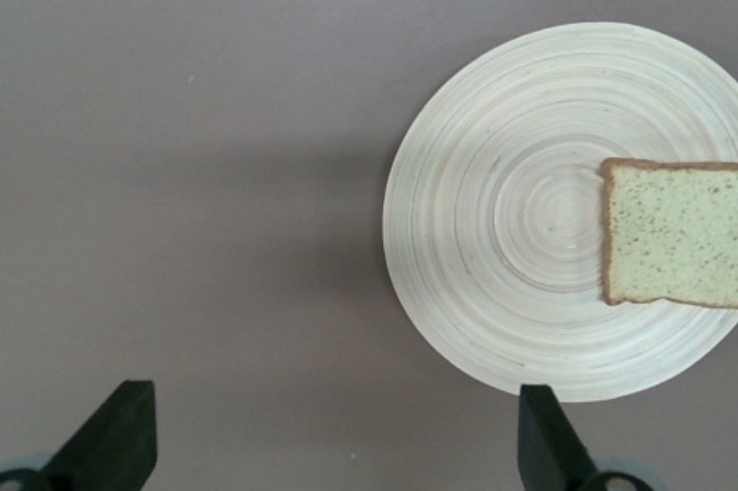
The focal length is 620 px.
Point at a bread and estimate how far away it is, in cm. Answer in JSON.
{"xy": [697, 234], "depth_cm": 45.4}
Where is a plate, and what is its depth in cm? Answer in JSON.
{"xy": [495, 183], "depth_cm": 48.5}
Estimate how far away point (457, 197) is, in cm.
48.2
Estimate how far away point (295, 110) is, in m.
0.489
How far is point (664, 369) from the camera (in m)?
0.488
